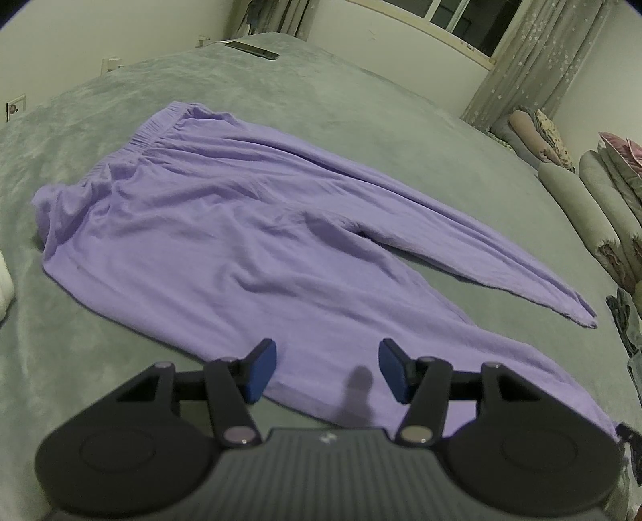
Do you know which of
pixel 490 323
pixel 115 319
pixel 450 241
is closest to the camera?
pixel 115 319

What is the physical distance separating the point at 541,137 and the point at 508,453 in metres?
2.273

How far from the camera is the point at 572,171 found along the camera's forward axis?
1.447 metres

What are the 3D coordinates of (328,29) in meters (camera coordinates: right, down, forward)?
(-0.004, -1.877, 1.698)

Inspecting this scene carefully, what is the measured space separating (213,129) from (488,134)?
2.404m

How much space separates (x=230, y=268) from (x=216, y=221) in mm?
41

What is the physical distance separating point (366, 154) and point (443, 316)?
271 millimetres

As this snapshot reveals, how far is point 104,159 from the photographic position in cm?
18.3

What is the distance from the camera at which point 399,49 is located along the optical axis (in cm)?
177.3

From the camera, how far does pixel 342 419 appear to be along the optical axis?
0.148 m

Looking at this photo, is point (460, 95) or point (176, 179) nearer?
point (176, 179)

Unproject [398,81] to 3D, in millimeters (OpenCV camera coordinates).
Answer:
(559, -1542, 1971)

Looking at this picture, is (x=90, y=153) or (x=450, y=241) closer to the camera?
(x=90, y=153)

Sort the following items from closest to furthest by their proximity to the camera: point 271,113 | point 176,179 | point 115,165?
point 115,165, point 176,179, point 271,113

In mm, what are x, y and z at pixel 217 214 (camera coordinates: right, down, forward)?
(-80, -44, 204)

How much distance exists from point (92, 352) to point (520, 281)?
1.417ft

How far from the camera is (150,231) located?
173 millimetres

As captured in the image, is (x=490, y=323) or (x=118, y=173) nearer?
(x=118, y=173)

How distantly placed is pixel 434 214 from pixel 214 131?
268 millimetres

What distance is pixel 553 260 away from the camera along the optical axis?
1.544ft

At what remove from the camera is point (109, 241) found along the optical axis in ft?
0.507

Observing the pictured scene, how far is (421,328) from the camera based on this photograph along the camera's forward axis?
20.7 cm

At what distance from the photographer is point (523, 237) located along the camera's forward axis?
1.494 feet
